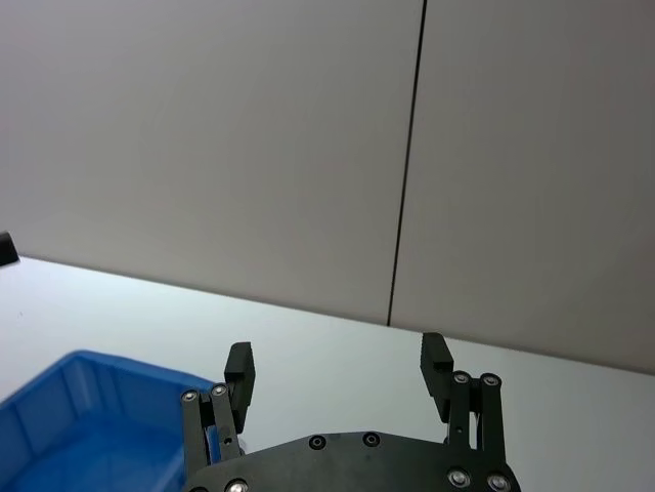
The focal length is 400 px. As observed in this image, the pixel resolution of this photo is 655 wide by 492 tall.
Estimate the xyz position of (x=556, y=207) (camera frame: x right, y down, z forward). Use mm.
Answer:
(262, -44, 454)

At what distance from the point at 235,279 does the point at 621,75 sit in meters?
0.537

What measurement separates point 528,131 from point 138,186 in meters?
0.536

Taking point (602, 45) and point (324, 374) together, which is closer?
point (602, 45)

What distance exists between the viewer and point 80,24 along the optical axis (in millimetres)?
534

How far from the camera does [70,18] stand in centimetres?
53.5

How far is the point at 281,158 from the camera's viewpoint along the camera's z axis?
1.748 feet

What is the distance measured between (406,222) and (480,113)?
154 mm

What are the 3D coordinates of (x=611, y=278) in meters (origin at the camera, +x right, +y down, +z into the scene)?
(0.333, 0.037, 0.464)

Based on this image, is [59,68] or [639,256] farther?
[59,68]

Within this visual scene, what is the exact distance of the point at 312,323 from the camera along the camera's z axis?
1.896ft

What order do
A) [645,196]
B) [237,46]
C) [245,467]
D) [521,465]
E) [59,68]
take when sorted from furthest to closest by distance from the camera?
[59,68] > [237,46] > [645,196] > [521,465] > [245,467]

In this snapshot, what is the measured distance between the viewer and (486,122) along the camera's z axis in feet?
1.457

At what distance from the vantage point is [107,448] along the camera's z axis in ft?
1.233

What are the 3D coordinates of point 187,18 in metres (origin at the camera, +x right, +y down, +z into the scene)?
(-0.170, -0.282, 0.495)

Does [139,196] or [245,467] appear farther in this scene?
[139,196]

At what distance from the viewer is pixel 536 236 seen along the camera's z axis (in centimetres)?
47.3

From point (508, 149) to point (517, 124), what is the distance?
27 millimetres

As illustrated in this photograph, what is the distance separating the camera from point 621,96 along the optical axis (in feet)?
1.298

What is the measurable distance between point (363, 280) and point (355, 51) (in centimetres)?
29.2

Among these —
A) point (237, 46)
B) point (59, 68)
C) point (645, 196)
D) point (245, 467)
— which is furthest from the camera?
point (59, 68)

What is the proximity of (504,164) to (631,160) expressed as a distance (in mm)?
122

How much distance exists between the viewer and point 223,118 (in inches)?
20.98
